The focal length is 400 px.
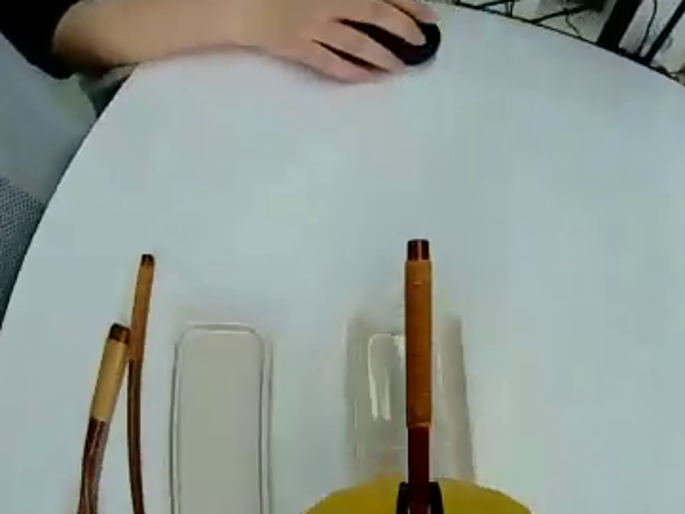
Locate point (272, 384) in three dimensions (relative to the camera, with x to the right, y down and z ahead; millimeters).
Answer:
(-36, 61, 189)

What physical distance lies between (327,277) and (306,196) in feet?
0.179

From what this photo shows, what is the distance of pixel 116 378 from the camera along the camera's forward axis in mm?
192

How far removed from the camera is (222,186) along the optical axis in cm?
24.5

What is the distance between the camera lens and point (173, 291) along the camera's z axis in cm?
21.6

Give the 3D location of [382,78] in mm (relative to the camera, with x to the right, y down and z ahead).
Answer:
(25, -135, 281)

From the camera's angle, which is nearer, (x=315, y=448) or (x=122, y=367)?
(x=315, y=448)

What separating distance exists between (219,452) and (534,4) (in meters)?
2.178

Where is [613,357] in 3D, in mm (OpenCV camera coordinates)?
(149, 54, 180)

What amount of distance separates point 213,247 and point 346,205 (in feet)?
0.265

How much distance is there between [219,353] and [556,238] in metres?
0.202

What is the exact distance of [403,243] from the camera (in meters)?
0.218

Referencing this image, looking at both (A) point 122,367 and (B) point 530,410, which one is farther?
(A) point 122,367

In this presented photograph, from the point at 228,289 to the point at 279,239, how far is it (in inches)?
1.56

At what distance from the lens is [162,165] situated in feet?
0.848

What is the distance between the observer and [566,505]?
0.487 feet

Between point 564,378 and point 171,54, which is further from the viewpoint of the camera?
point 171,54

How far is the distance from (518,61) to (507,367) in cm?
25.9

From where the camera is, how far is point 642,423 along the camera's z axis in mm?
161

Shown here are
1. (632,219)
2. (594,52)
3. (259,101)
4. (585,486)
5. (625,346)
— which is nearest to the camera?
(585,486)

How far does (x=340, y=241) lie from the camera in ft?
0.727

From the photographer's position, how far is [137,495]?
0.545 feet

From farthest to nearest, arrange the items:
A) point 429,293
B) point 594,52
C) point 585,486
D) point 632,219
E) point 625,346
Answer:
point 594,52
point 632,219
point 625,346
point 585,486
point 429,293
